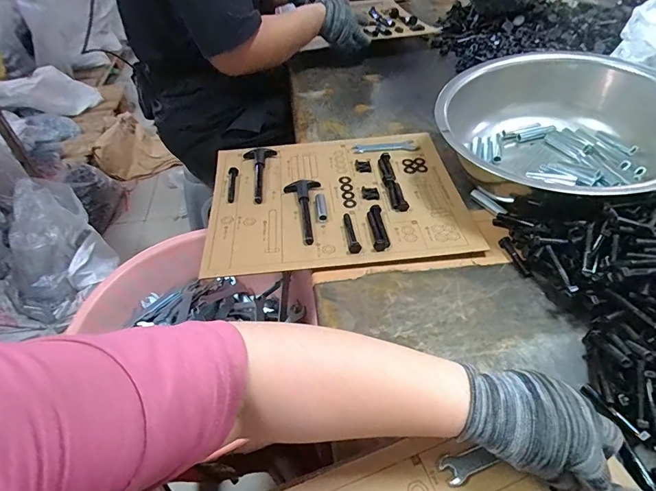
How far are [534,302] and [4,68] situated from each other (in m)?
2.394

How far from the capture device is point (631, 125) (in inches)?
22.84

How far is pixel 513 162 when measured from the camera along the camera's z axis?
2.317 ft

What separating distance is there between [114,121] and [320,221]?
1914 millimetres

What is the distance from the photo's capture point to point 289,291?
0.659 metres

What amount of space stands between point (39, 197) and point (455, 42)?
1.298 metres

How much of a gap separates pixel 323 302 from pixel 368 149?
34.2cm

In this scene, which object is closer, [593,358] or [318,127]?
[593,358]

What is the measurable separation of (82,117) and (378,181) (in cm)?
204.9

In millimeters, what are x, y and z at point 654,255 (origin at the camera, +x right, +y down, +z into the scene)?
(340, 10, 410)

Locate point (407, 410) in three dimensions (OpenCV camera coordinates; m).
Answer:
(0.054, 0.113, 0.270)

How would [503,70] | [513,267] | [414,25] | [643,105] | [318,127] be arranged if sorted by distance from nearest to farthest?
[513,267], [643,105], [503,70], [318,127], [414,25]

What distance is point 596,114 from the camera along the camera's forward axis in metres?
0.609

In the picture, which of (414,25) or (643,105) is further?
(414,25)

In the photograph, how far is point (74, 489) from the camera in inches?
6.97

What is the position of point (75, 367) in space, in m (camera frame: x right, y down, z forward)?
(-0.122, 0.059, 0.191)

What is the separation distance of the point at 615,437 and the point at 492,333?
0.521ft

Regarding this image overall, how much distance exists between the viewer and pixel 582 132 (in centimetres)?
67.0

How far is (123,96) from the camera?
240.7 cm

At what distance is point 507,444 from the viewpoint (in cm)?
28.1

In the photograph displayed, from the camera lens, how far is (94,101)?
211.4cm

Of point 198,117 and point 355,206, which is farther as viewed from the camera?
point 198,117

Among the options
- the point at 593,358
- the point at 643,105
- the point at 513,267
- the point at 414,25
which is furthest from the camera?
the point at 414,25
